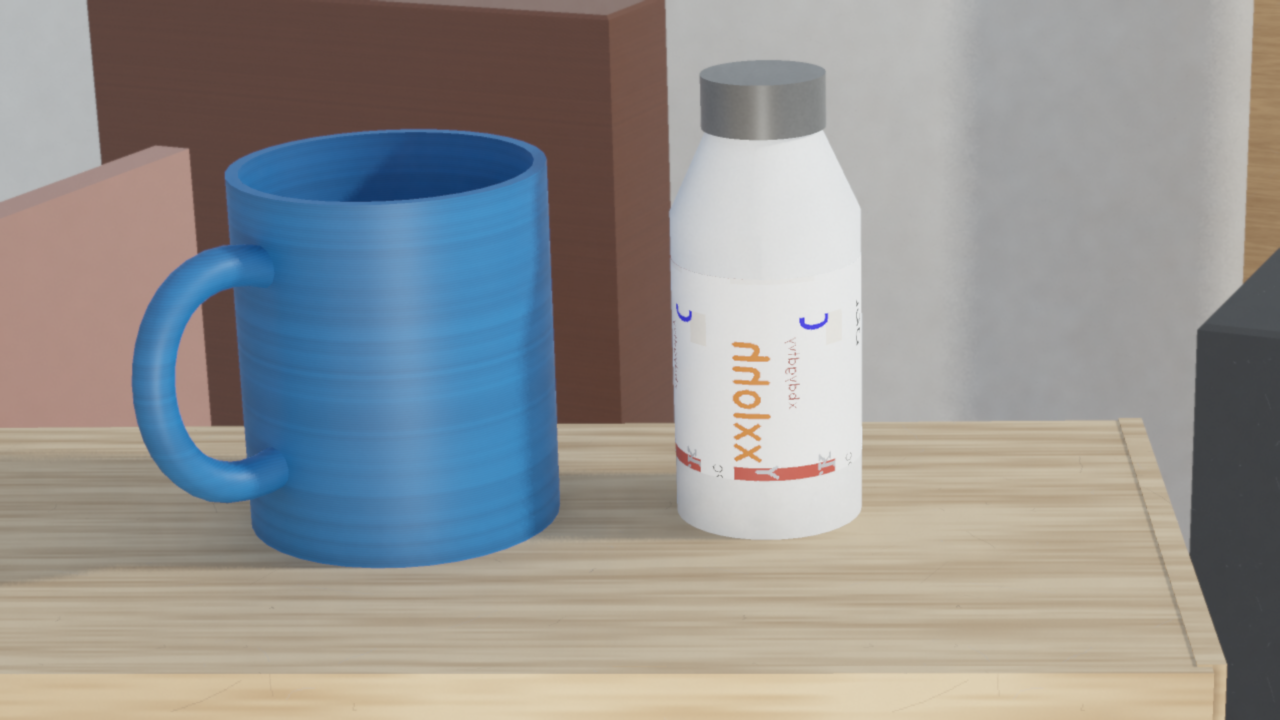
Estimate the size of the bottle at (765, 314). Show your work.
Physical span ≈ 11.5 cm
Edges: (764, 60), (767, 539)
Span in pixels = √((767 - 764)² + (539 - 60)²) = 479 px
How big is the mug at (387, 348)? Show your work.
Physical span ≈ 10.3 cm
Edges: (133, 359), (553, 342)
Span in pixels = √((553 - 133)² + (359 - 342)²) = 420 px
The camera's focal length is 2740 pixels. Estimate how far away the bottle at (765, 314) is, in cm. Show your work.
Depth = focal length × physical span / span in pixels = 2740 × 11.5 / 479 = 65.8 cm
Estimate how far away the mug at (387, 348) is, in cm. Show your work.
Depth = focal length × physical span / span in pixels = 2740 × 10.3 / 420 = 67.2 cm
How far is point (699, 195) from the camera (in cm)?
64.6
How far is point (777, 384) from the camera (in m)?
0.649
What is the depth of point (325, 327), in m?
0.634
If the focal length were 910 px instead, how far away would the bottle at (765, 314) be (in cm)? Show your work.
Depth = focal length × physical span / span in pixels = 910 × 11.5 / 479 = 21.8 cm
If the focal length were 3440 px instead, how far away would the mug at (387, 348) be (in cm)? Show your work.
Depth = focal length × physical span / span in pixels = 3440 × 10.3 / 420 = 84.4 cm
